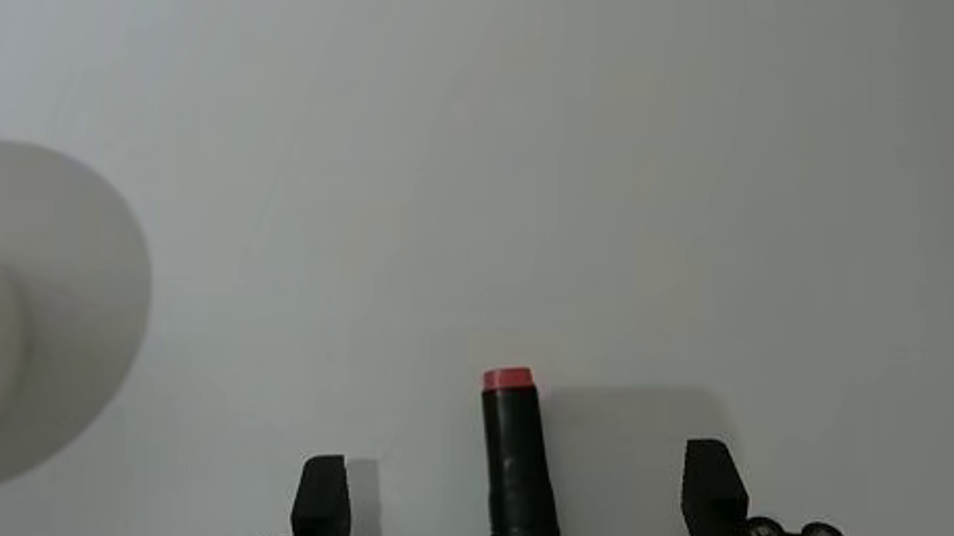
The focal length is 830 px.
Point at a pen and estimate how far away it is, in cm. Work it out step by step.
Position in the image: (512, 489)
Edges: (490, 512), (554, 504)
Size in pixels = √((554 - 490)² + (512 - 504)²) = 64 px
Physical size ≈ 1.5 cm
Depth = focal length · physical size / size in pixels = 830 · 1.5 / 64 = 19.5 cm
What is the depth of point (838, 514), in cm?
21.1
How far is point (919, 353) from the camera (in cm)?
22.9
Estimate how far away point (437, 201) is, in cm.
23.4
